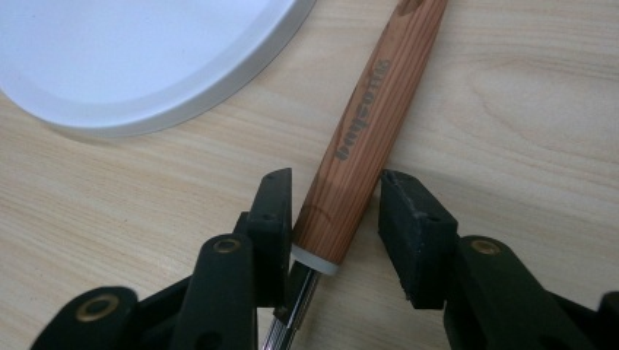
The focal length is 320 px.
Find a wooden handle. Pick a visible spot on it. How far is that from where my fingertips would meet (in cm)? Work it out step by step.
Where the fingertips would meet: pixel (334, 193), depth ≈ 11.2 cm
Wooden handle: pixel (377, 108), depth ≈ 10.4 cm
Ahead = object depth − fingertip depth = 10.4 − 11.2 = -0.8 cm
Right of the fingertips ≈ 1.4 cm
Down from the fingertips ≈ -2.8 cm
Straight-line distance = √(ahead² + right² + down²) = √((-0.8)² + 1.4² + (-2.8)²) = 3.2 cm
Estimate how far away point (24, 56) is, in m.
0.164
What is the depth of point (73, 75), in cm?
15.4
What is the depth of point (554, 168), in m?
0.108
